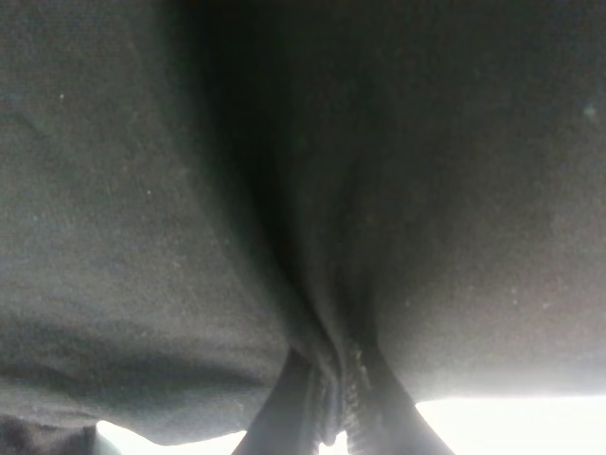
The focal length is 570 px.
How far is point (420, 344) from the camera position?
12.7 centimetres

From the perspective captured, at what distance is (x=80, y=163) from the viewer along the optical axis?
115mm

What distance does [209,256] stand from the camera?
0.419 ft

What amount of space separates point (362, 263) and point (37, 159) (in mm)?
68

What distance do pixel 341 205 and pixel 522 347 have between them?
0.180 feet

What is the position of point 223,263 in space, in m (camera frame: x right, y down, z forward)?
(-0.017, 0.008, 0.129)

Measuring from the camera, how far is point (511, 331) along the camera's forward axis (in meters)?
0.127

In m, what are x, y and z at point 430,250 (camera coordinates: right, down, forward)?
(0.026, 0.005, 0.117)

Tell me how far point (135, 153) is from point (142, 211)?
0.014 metres

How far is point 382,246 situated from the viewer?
0.116 metres

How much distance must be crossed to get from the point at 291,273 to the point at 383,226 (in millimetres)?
22

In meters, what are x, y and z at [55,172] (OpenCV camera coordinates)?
(-0.049, -0.010, 0.116)

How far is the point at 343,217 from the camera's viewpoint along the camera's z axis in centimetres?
11.3

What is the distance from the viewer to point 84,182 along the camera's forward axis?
117 millimetres

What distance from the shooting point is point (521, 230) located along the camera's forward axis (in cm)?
11.6

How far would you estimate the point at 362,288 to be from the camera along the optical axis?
0.393 feet
